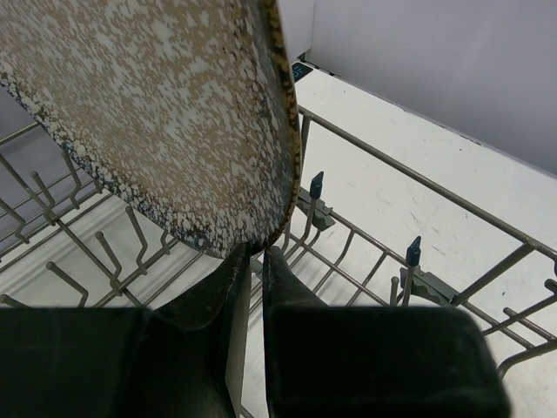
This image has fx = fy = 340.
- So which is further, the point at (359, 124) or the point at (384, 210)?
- The point at (359, 124).
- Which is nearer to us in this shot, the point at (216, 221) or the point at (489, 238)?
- The point at (216, 221).
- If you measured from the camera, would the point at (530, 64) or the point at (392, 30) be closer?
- The point at (530, 64).
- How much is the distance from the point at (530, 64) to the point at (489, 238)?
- 22.1 cm.
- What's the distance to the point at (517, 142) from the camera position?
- 46.0 cm.
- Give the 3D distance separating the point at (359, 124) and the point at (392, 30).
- 14.9 cm.
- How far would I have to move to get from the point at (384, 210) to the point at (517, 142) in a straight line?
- 24.5 cm.
